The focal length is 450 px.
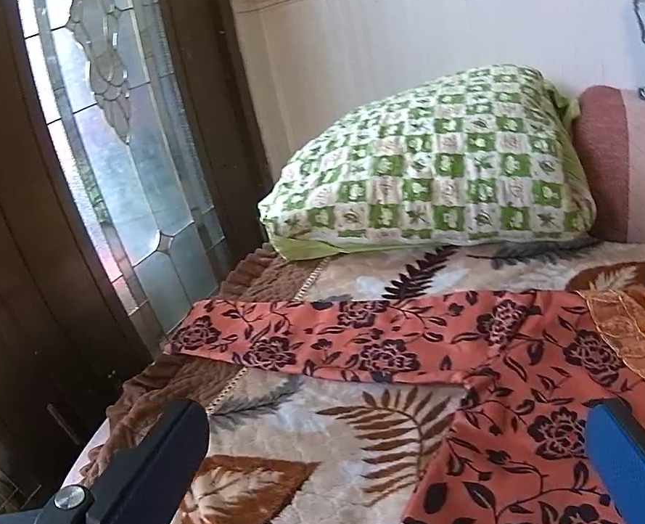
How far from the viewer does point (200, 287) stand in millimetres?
1151

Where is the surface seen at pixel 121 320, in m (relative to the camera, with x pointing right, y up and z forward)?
(-0.459, -0.126, 0.933)

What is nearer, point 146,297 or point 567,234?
point 567,234

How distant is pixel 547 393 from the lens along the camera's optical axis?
40.0cm

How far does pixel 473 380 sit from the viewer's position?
1.391 feet

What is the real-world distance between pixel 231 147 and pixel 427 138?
685 millimetres

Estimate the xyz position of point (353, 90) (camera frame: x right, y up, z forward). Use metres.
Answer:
(0.072, 0.456, 1.126)

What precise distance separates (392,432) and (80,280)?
28.75 inches

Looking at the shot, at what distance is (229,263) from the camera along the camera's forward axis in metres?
1.234

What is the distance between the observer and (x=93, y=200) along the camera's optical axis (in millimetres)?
862

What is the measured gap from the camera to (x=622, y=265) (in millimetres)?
554

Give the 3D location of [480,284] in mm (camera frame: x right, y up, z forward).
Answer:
(218, -31, 589)

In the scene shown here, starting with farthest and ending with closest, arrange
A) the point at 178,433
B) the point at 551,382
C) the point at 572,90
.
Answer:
the point at 572,90, the point at 551,382, the point at 178,433

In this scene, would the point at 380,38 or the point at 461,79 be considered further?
the point at 380,38

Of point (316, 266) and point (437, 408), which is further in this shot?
point (316, 266)

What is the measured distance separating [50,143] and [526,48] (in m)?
1.014

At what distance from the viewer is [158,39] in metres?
0.927

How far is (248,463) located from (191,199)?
2.674 ft

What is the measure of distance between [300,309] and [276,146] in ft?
2.611

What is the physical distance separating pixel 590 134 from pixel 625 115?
0.081 m

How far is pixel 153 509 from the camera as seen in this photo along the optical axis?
0.267 ft

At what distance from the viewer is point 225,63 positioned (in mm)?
1111

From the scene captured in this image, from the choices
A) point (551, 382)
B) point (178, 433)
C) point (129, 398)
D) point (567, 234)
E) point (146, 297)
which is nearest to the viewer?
point (178, 433)
